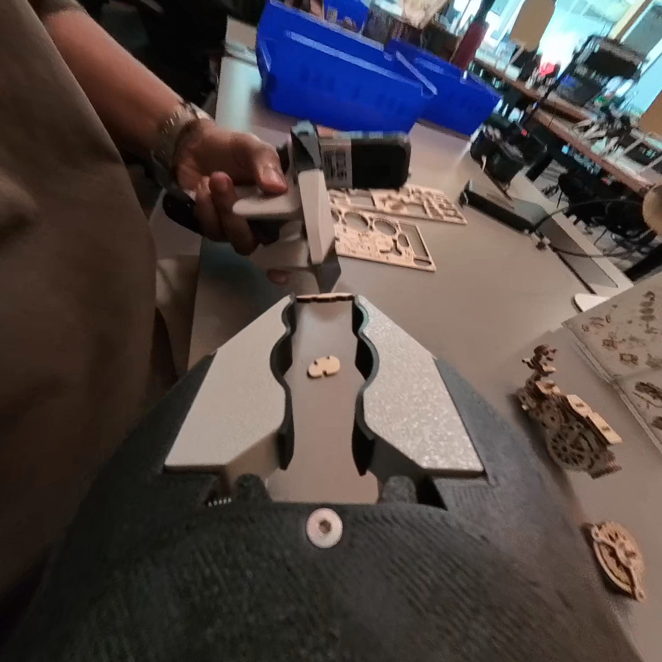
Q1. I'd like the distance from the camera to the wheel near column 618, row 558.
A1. It's roughly 20.9 centimeters from the lens.

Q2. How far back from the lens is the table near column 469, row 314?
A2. Approximately 34.5 centimeters.

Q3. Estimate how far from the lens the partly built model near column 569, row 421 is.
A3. Close to 25.0 centimeters.

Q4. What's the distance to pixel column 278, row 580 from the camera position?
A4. It's roughly 4.5 centimeters from the lens.

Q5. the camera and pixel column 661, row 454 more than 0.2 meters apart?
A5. Yep.

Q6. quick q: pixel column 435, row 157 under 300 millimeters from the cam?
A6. Nope.

